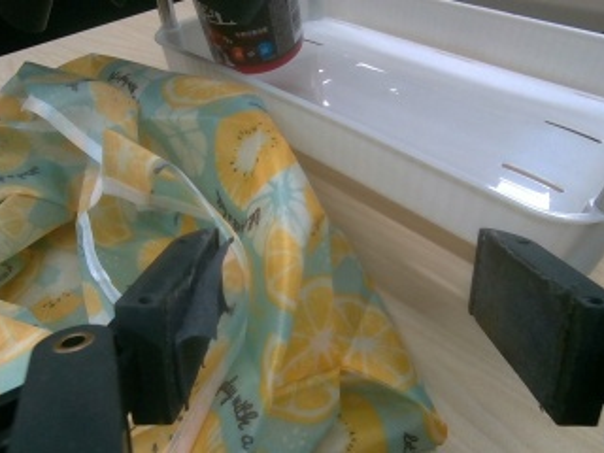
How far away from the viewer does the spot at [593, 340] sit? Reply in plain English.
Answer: That's 0.07 meters.
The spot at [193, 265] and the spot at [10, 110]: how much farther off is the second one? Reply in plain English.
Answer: Depth difference is 0.15 meters.
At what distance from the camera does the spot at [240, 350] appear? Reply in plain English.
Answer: Roughly 0.13 meters from the viewpoint.
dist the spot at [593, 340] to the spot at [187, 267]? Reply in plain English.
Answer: My estimate is 0.07 meters.
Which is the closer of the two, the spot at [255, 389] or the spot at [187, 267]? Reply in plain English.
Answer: It looks like the spot at [187, 267] is nearer.
